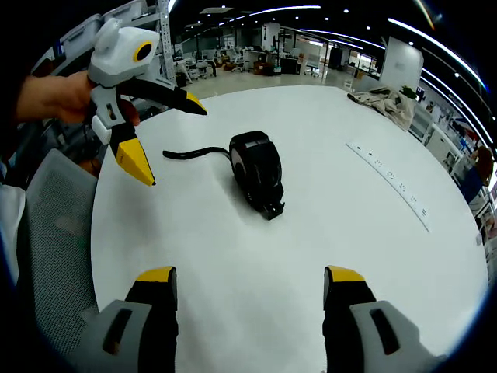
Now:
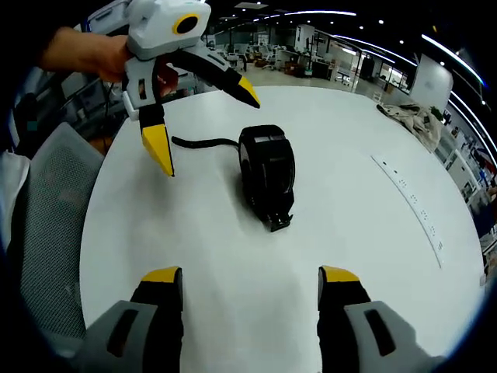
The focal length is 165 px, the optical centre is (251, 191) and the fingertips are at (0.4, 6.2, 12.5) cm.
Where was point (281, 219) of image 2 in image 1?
[275, 208]
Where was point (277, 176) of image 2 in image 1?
[268, 172]
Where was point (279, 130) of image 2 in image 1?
[264, 135]
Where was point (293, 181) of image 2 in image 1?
[280, 175]
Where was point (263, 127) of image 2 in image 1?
[250, 134]
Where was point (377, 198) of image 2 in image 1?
[355, 180]
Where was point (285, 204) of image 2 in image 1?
[276, 195]
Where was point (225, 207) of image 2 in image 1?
[224, 206]
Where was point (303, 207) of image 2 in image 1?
[292, 200]
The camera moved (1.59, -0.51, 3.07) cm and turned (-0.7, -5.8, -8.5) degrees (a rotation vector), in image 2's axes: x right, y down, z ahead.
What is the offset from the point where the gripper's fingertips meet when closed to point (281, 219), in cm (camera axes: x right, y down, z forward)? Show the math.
Match in image 1: (275, 208)
Lens distortion: small
With the camera's turn undone = (275, 208) rotated by (0.7, 5.8, 8.5) degrees = (290, 211)
Shift in x = 290 - 281 = 9 px, too small to triangulate
Depth ≈ 17.4 cm
Right of the camera = (x - centre x) · depth / focal length = (281 - 251) · 17.4 / 165 = 3.2 cm
Down from the camera = (y - centre y) · depth / focal length = (219 - 191) · 17.4 / 165 = 3.0 cm
Offset = (right, down, depth) - fingertips = (3.2, 3.0, 17.4) - (0.4, 6.2, 12.5) = (2.8, -3.2, 4.9) cm
Between the fingers? no
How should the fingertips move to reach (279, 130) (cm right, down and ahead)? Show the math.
Match in image 1: (264, 135)
Lens distortion: too large to triangulate
Depth ≈ 15.9 cm
Right of the camera ≈ 2.9 cm
Down from the camera ≈ -6.2 cm
Offset = (right, down, depth) - fingertips = (2.9, -6.2, 15.9) - (0.4, 6.2, 12.5) = (2.5, -12.4, 3.4) cm
Between the fingers? no
